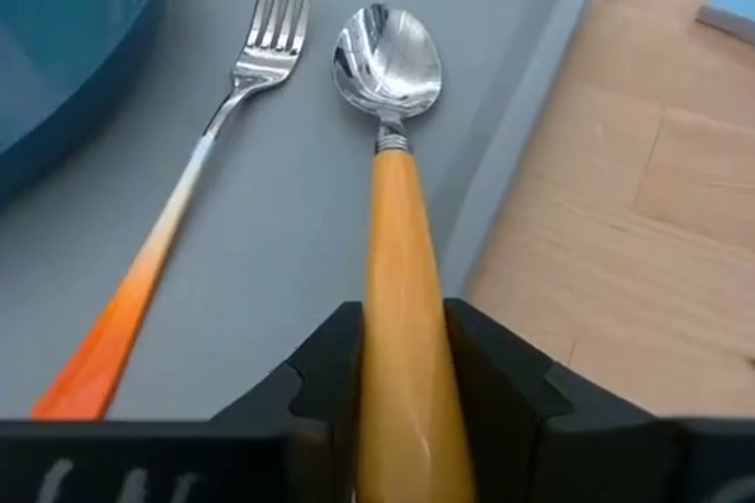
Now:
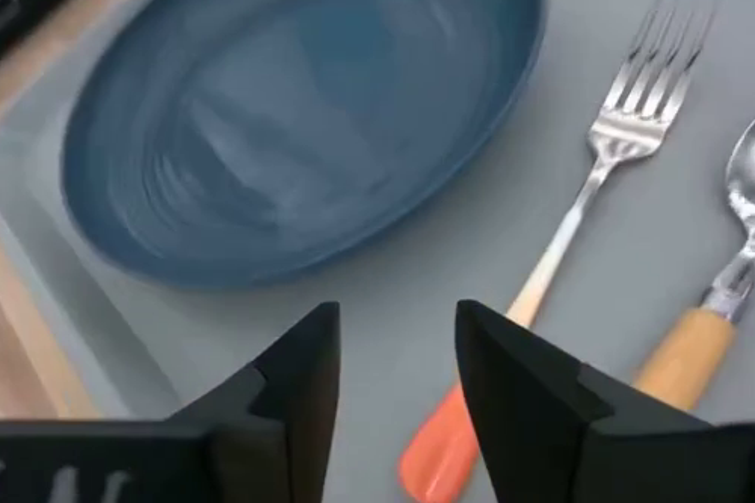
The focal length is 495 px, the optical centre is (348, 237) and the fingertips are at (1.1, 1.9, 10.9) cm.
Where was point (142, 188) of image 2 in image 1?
out of view
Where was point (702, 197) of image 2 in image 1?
[320, 109]
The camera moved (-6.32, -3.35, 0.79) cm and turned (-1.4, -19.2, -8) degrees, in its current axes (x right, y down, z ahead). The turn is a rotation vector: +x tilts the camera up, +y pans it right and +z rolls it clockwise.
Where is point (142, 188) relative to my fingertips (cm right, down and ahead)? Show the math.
In image 1: out of view, so can't triangulate
Depth ≈ 25.8 cm
Right of the camera = (x - centre x) * depth / focal length = (142 - 348) * 25.8 / 495 = -10.7 cm
Down from the camera = (y - centre y) * depth / focal length = (188 - 237) * 25.8 / 495 = -2.6 cm
From the fingertips = (right, down, depth) - fingertips = (-10.7, -2.6, 25.8) - (1.1, 1.9, 10.9) = (-11.8, -4.5, 14.9) cm
Would closing now pinch that exact spot? no
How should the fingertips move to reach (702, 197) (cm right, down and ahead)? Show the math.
In image 1: (320, 109)
Lens distortion: small
Without the rotation = (320, 109) rotated by (1.4, 19.2, 8) degrees = (510, 99)
Disparity in x = 510 - 702 = -192 px
Pixels from centre = 510 - 348 = 162 px
Depth = (focal length * move right - pixels from centre * move ahead) / disparity = (495 * (-6.32) - 162 * 0.79) / (-192) = (-3128.4 - 127.98) / (-192) = -3256.38 / (-192) = 17.0 cm
Right of the camera = (x - centre x) * depth / focal length = (702 - 348) * 17.0 / 495 = 12.2 cm
Down from the camera = (y - centre y) * depth / focal length = (197 - 237) * 17.0 / 495 = -1.4 cm
From the fingertips = (right, down, depth) - fingertips = (12.2, -1.4, 17.0) - (1.1, 1.9, 10.9) = (11.1, -3.3, 6.1) cm
Would closing now pinch that exact spot? no
